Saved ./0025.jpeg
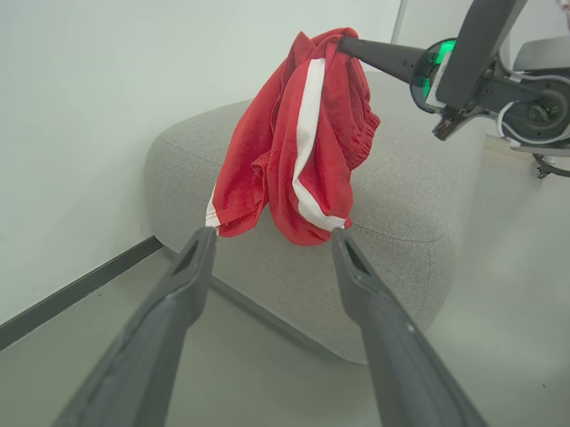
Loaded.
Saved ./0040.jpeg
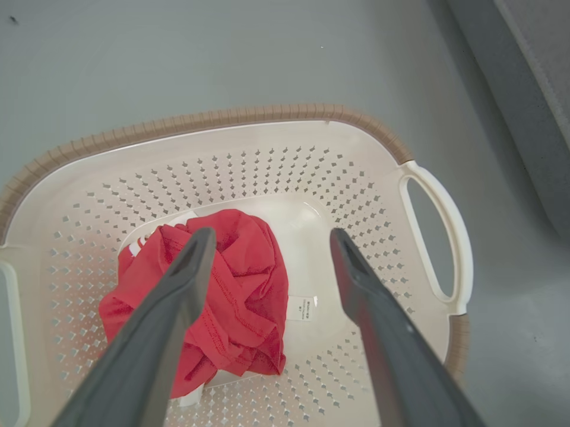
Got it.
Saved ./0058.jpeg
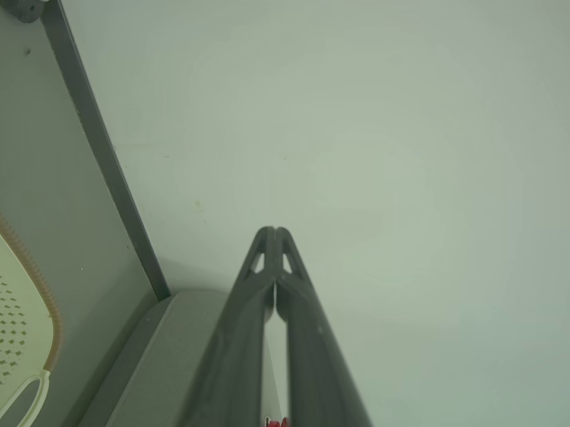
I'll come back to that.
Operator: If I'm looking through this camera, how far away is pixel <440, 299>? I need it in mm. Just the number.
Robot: 782
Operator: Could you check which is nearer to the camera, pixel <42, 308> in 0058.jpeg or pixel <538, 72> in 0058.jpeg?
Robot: pixel <42, 308> in 0058.jpeg
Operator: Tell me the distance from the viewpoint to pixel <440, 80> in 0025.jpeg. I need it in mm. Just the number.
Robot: 262
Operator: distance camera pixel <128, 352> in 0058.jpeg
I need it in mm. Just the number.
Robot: 646
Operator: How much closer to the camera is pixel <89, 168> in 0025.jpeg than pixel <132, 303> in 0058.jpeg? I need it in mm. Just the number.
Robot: 244
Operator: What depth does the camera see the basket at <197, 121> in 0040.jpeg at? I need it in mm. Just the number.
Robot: 225
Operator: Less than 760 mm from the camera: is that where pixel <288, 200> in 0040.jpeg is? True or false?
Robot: True
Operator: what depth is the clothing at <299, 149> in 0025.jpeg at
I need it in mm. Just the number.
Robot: 266
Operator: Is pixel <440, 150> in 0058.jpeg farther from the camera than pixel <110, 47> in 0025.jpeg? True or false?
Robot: True
